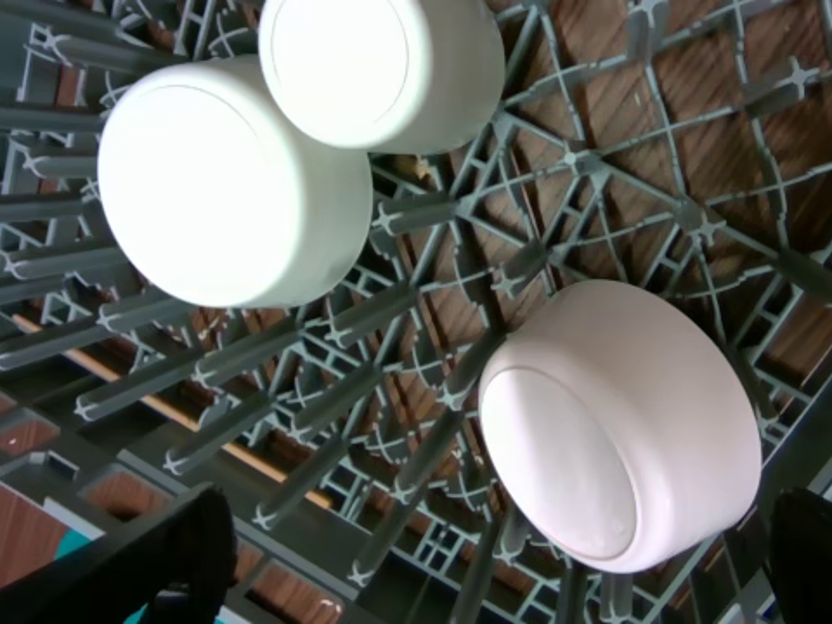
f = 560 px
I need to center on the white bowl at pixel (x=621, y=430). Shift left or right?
Right.
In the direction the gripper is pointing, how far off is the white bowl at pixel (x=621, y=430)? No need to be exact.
79mm.
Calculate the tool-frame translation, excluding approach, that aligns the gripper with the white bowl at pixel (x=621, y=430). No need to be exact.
Right: 39mm; down: 41mm.
